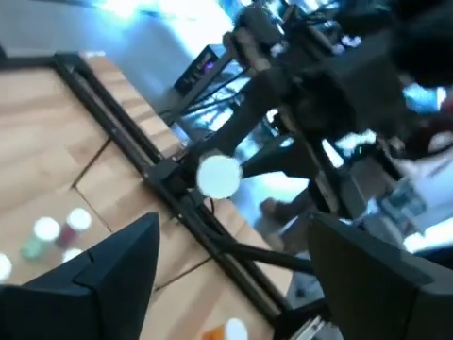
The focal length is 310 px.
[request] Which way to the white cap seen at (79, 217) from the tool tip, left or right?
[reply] left
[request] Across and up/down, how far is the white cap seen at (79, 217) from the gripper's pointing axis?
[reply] 163 mm to the left and 122 mm down
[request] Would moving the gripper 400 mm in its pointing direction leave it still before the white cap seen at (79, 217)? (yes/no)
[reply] no
